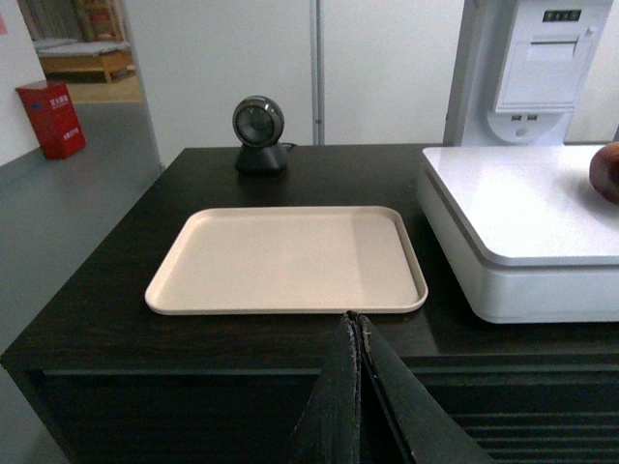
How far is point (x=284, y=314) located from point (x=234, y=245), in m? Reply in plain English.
A straight line from point (x=284, y=314) to point (x=234, y=245) would be 0.153m long.

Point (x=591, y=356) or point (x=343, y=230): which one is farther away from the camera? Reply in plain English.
Of the two, point (x=591, y=356) and point (x=343, y=230), the farther is point (x=343, y=230).

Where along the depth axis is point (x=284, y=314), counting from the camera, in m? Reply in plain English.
Measured from the camera, point (x=284, y=314) is 0.405m away.

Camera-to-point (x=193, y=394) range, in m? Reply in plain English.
Measured from the camera, point (x=193, y=394) is 0.379m away.

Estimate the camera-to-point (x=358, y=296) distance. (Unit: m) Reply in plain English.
Point (x=358, y=296) is at a depth of 0.421m.

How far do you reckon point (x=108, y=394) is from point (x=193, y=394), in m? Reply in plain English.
The distance separating point (x=108, y=394) and point (x=193, y=394) is roughly 0.088m.

